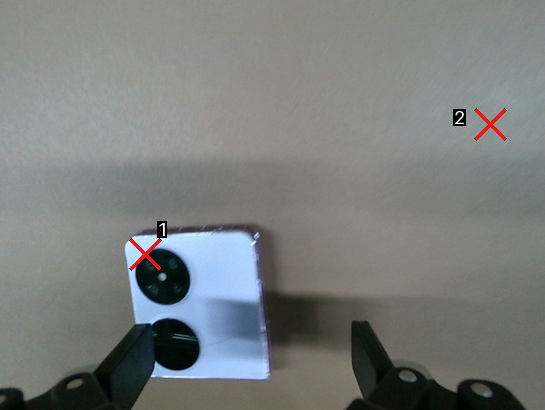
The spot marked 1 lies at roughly 16.9 cm from the camera.
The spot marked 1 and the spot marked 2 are 18.1 cm apart.
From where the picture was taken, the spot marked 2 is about 16.0 cm away.
